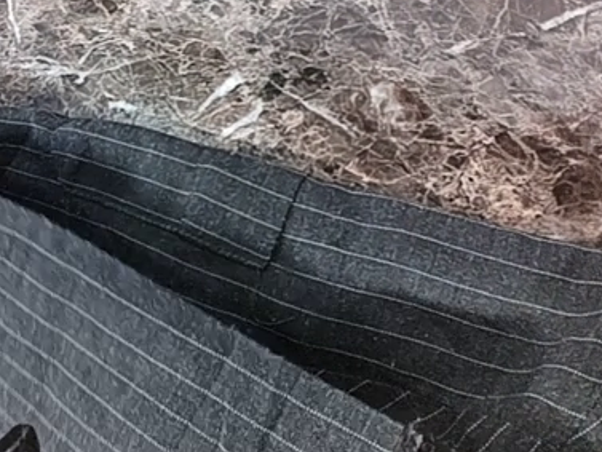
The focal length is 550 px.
From the camera's point of view, is pixel (158, 133) more than 400 millimetres away?
A) No
B) Yes
A
Checking: how far is the striped shirt @ (118, 321) from my camera right now?
A) 131 millimetres
B) 260 millimetres
C) 184 millimetres
C
What is the depth value of pixel (168, 58)?
A) 71 millimetres
B) 228 millimetres
C) 39 millimetres
D) 127 millimetres
B
I'd like the distance from the camera to pixel (467, 387).
A) 182 millimetres
B) 336 millimetres
C) 98 millimetres
A
What's the depth of pixel (516, 297) in this frame?
A) 178 millimetres
B) 318 millimetres
C) 99 millimetres
A
Estimate the real-world distance between pixel (516, 297) and the striped shirt @ (118, 321).
A) 445 millimetres
B) 138 millimetres
C) 204 millimetres
D) 301 millimetres
B
